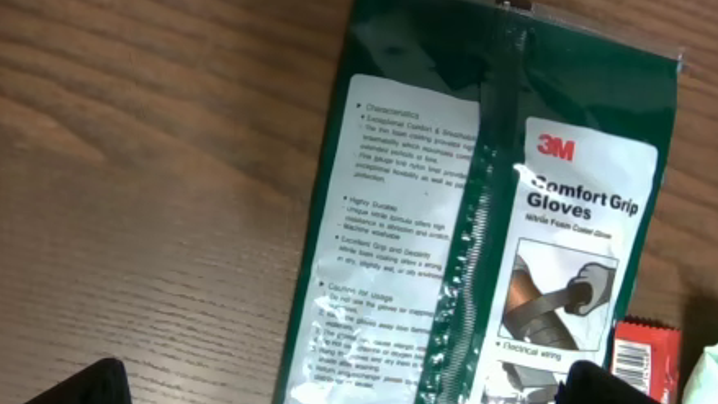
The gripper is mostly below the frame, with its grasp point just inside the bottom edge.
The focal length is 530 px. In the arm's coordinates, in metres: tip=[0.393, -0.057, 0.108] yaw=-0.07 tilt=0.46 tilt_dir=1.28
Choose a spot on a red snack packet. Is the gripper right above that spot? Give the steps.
Red snack packet: pixel (643, 365)
Going straight down, the gripper lands at: (309, 286)
Offset right in the picture ≈ 0.138 m
Offset up in the picture ≈ -0.034 m
Picture right, in the arm's axes = (cos(yaw), sin(yaw)) = (cos(-0.07), sin(-0.07)) = (0.998, -0.070)
Picture up, in the arm's axes = (-sin(yaw), cos(yaw)) = (0.070, 0.998)
Move = offset right · picture right + offset up · picture up = 0.138 · (0.998, -0.070) + (-0.034) · (0.070, 0.998) = (0.135, -0.044) m
Goal = tip + move = (0.393, -0.057) + (0.135, -0.044) = (0.528, -0.101) m
Length of the move = √(0.135² + (-0.044)²) = 0.142 m
Lined up (within 0.02 m)? 0.142 ≥ 0.02, so no
